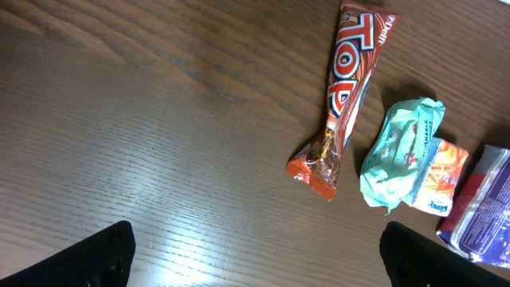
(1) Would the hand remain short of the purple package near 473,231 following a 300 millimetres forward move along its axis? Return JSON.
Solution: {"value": false}
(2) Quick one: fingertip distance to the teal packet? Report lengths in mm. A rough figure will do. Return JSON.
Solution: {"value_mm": 200}
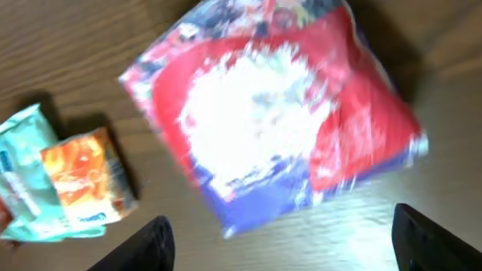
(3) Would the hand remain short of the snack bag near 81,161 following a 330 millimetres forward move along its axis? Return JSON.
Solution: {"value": false}
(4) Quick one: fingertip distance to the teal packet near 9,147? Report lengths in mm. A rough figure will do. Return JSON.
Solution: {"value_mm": 267}
